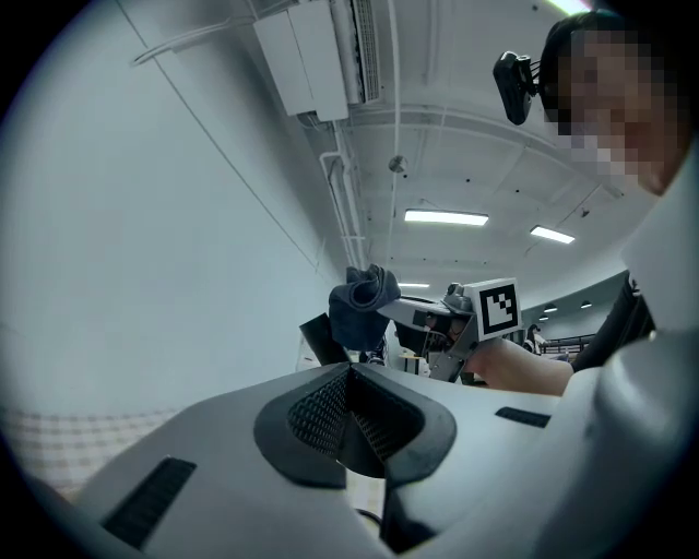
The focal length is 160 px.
The point at 327,265 or the point at 461,256, which one's closer? point at 327,265
Need the closer of the point at 322,288 and the point at 324,183 to the camera. point at 324,183
how far is it the point at 324,183 to the point at 327,265
Measure in centimetres. 141
I'm trying to figure out how much farther back the point at 441,228 is than the point at 423,341. Any idea in centimetres? 325
Please compute the straight-line distance between the point at 461,256 and the point at 423,341. Measure in centimetres. 540
